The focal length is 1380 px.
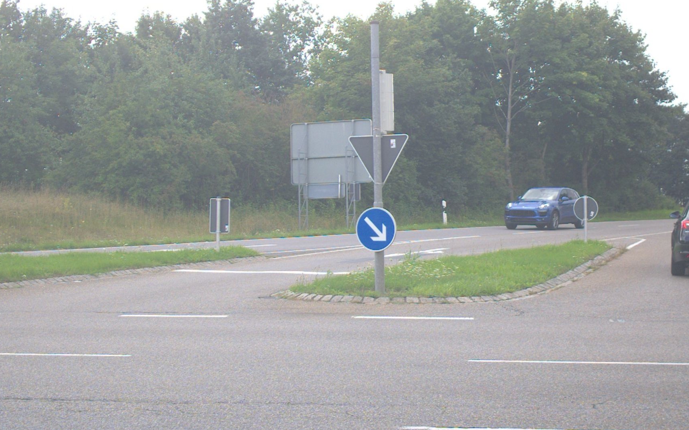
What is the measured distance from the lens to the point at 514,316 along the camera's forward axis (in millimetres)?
16415

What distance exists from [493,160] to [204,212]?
20.8 metres

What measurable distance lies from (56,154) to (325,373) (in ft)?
151

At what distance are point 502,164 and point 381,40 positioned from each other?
1117 centimetres

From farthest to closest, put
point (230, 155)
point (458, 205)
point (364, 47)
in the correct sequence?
point (364, 47) > point (458, 205) > point (230, 155)

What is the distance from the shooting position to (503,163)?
66.0 m

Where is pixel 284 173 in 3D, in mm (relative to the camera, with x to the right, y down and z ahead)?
(-2349, -1587, 53764)

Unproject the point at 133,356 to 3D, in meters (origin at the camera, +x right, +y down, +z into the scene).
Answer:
(-1.92, 1.28, 12.56)

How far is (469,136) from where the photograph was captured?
207ft

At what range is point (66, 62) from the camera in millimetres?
62495

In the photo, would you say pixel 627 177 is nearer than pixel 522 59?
No

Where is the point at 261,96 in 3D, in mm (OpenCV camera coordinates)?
(-3622, -5139, 60068)

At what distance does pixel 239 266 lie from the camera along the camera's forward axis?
27.5 m

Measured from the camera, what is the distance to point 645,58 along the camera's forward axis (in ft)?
244

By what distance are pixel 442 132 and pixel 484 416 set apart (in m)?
53.2

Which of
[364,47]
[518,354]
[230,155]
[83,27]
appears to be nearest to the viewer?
[518,354]

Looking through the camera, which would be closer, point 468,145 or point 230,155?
point 230,155

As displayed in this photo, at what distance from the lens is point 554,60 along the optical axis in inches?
2793

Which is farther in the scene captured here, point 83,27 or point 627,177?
point 627,177

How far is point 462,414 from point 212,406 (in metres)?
1.73

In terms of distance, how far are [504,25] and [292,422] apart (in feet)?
206

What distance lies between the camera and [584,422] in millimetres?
8878

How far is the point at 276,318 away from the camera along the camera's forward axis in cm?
1632
